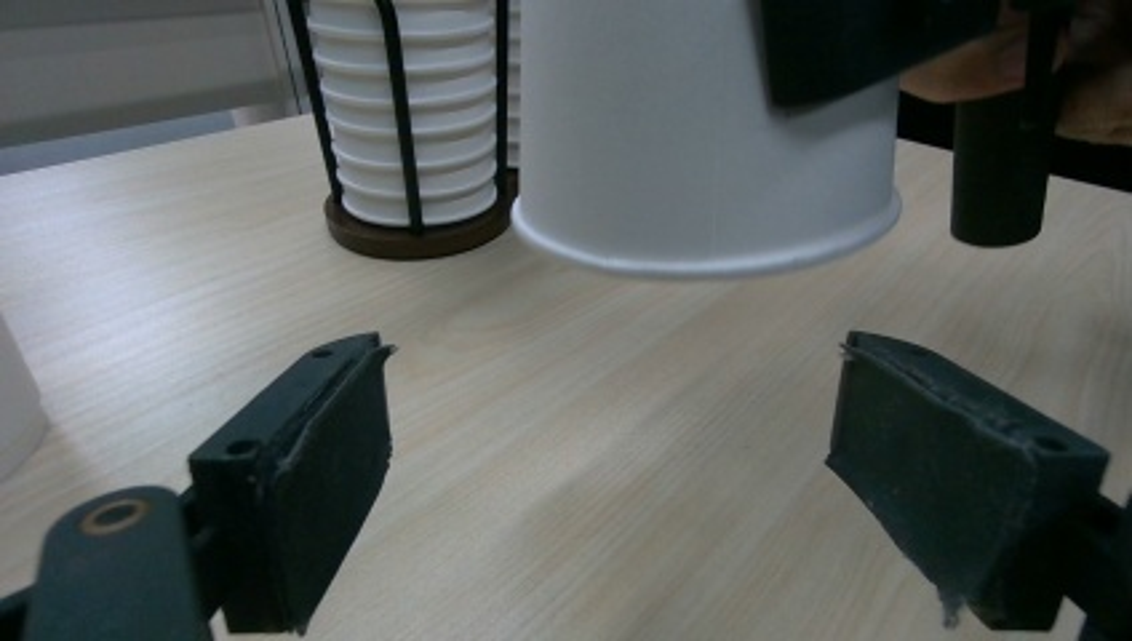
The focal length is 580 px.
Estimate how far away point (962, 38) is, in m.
0.10
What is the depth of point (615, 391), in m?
0.22
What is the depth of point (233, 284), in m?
0.28
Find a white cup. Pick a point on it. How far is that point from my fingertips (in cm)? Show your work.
Where the fingertips would meet: at (614, 359), depth ≈ 11.4 cm
White cup: at (692, 182), depth ≈ 10.4 cm
Forward = object depth − fingertip depth = 10.4 − 11.4 = -1.0 cm
Right of the fingertips ≈ 1.3 cm
Down from the fingertips ≈ -3.2 cm
Straight-line distance = √(forward² + right² + down²) = √((-1.0)² + 1.3² + (-3.2)²) = 3.6 cm
